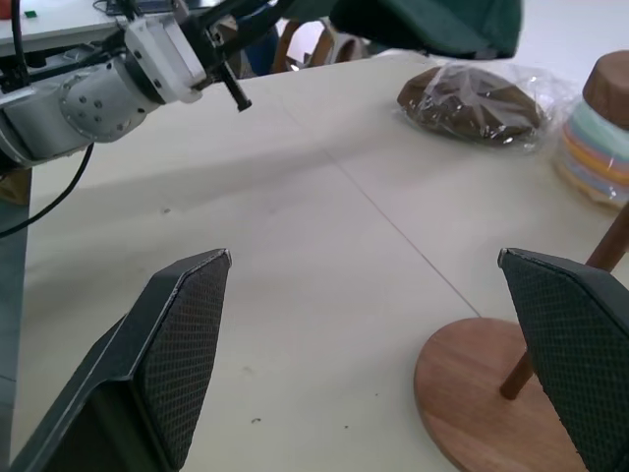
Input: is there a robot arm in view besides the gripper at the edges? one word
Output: Yes
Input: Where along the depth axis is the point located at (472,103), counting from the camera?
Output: 0.586 m
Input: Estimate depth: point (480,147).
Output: 0.624 m
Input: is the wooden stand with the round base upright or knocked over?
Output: It's upright on the table.
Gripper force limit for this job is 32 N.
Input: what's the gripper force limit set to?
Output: 32 N
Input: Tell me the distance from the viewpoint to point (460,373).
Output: 0.321 m
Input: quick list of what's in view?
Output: robot arm, dark green fabric item, brown item in clear plastic, stacked pastel thing with brown top, round-base wooden stand, table, black gripper fingers
